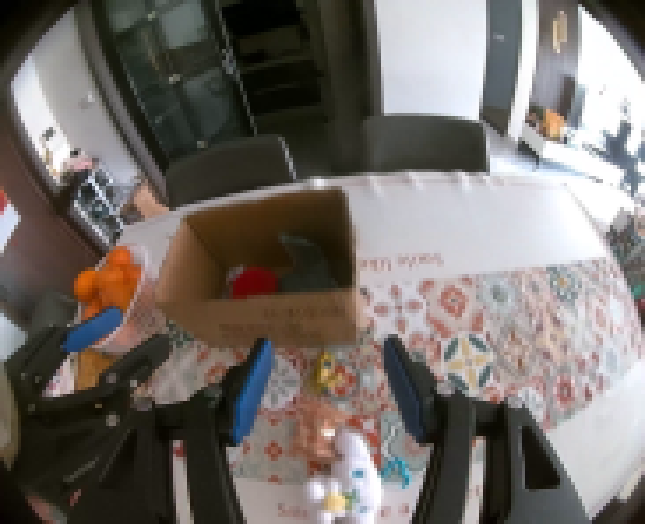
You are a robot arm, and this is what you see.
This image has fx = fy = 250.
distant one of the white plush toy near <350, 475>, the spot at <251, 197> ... spot at <251, 197>
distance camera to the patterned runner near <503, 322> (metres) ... 0.314
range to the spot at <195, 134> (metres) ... 1.214
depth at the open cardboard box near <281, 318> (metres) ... 0.249
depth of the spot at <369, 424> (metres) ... 0.275
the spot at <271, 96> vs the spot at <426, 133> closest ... spot at <426, 133>
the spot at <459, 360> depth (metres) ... 0.299
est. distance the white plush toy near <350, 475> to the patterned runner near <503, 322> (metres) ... 0.310
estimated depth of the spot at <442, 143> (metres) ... 0.519
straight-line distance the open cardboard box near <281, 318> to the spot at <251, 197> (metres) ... 0.405
